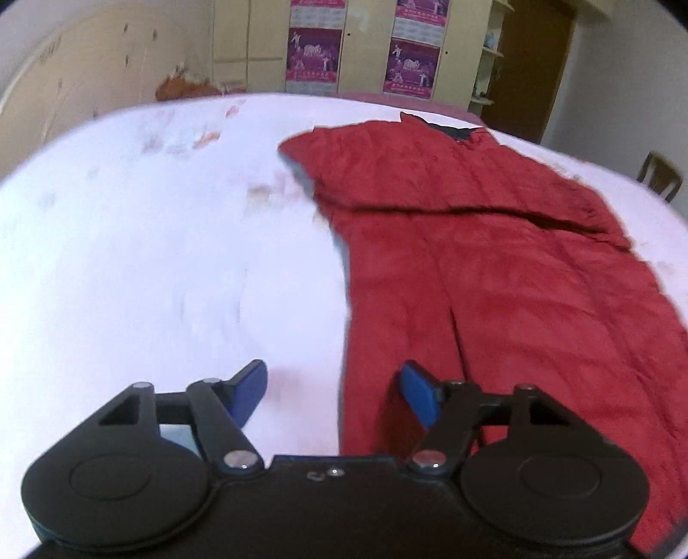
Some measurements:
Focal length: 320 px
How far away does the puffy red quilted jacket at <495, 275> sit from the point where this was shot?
~215 mm.

